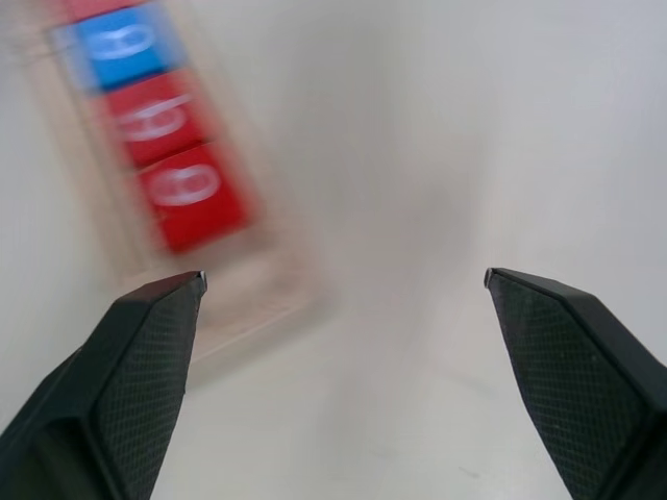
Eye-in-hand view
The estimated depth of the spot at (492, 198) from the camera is 15.8cm.
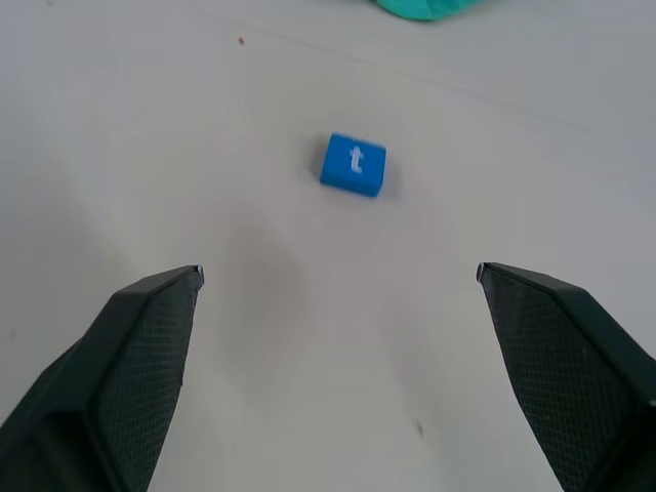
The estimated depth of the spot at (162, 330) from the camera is 7.7cm.
